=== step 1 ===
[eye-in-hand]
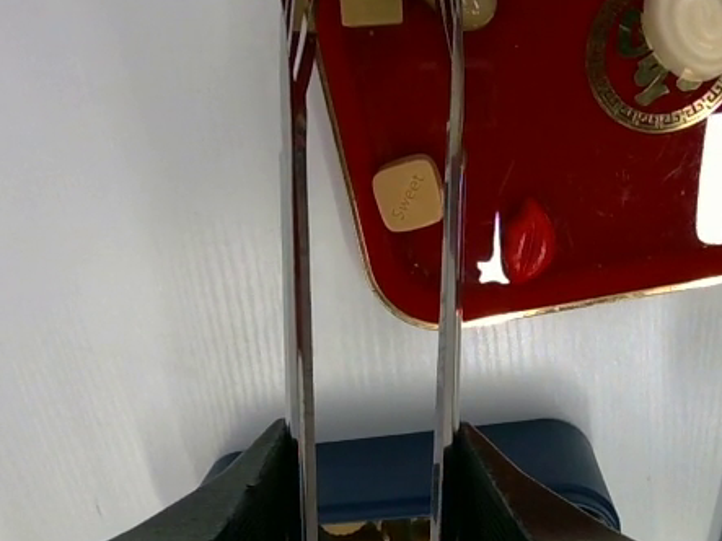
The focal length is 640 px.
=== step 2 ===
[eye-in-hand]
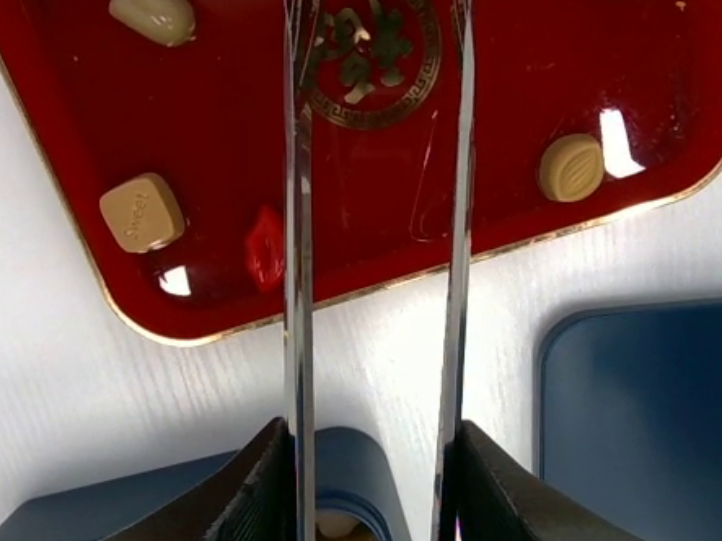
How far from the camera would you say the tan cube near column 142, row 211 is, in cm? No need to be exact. about 24 cm
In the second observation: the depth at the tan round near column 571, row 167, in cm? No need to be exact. about 23 cm
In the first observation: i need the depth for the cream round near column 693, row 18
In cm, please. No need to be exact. about 21 cm
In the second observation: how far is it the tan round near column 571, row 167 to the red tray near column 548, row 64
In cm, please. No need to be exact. about 4 cm
